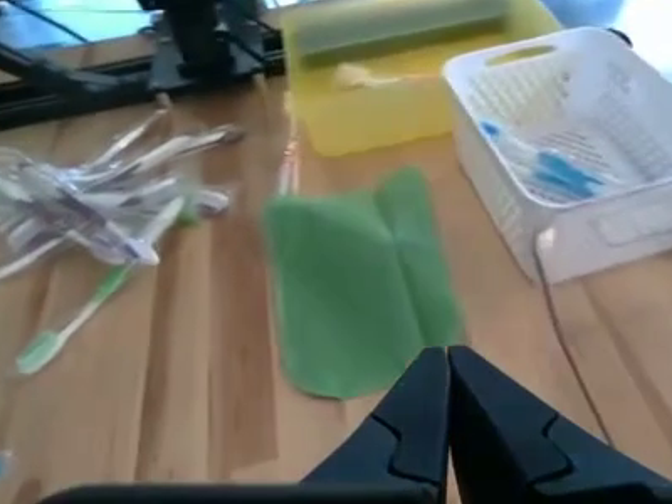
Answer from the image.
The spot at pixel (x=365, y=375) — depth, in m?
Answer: approximately 0.348 m
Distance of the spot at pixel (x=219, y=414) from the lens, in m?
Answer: approximately 0.353 m
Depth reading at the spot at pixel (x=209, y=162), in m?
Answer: approximately 0.539 m
